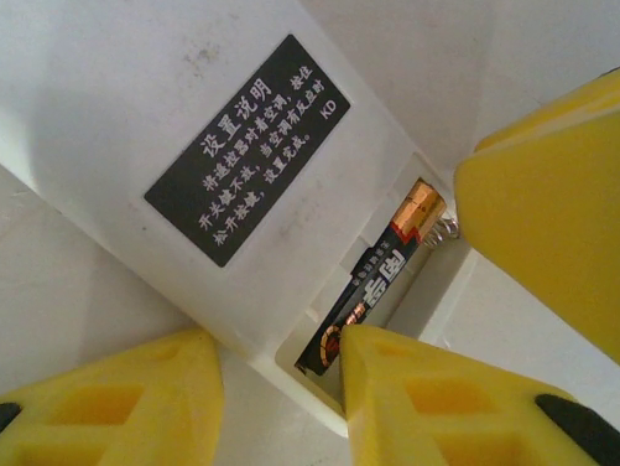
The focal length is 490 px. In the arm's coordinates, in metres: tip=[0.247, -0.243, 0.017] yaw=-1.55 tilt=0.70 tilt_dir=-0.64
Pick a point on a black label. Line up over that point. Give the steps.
Black label: at (248, 150)
Where the gripper would land: (274, 349)
Gap right in the image ≈ -0.012 m
Gap up in the image ≈ 0.036 m
Image right, in the arm's axes = (cos(yaw), sin(yaw)) = (cos(-1.55), sin(-1.55)) = (0.021, -1.000)
Image up, in the arm's axes = (-sin(yaw), cos(yaw)) = (1.000, 0.021)
Move = gap right · image right + gap up · image up = -0.012 · (0.021, -1.000) + 0.036 · (1.000, 0.021) = (0.036, 0.013) m
Target = tip + move = (0.247, -0.243) + (0.036, 0.013) = (0.283, -0.230) m
Length of the move = √(0.036² + 0.013²) = 0.038 m
Lined up before moving (within 0.02 m)? 0.038 ≥ 0.02, so no
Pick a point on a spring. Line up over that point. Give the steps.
Spring: at (446, 228)
Where the gripper would land: (274, 349)
Gap right in the image ≈ 0.038 m
Gap up in the image ≈ 0.022 m
Image right, in the arm's axes = (cos(yaw), sin(yaw)) = (cos(-1.55), sin(-1.55)) = (0.021, -1.000)
Image up, in the arm's axes = (-sin(yaw), cos(yaw)) = (1.000, 0.021)
Move = gap right · image right + gap up · image up = 0.038 · (0.021, -1.000) + 0.022 · (1.000, 0.021) = (0.023, -0.038) m
Target = tip + move = (0.247, -0.243) + (0.023, -0.038) = (0.270, -0.281) m
Length of the move = √(0.023² + (-0.038)²) = 0.044 m
Lined up before moving (within 0.02 m)? 0.044 ≥ 0.02, so no
